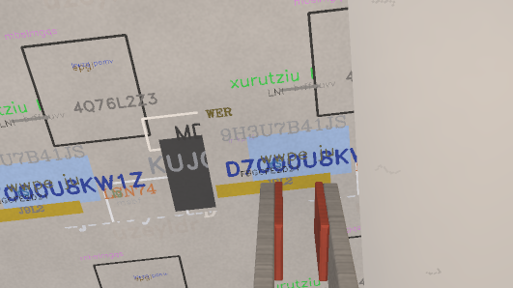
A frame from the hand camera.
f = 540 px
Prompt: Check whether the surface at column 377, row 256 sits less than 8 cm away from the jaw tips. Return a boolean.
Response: true

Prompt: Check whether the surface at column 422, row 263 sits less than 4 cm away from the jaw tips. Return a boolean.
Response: false

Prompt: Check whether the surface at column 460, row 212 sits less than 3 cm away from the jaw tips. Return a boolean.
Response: false

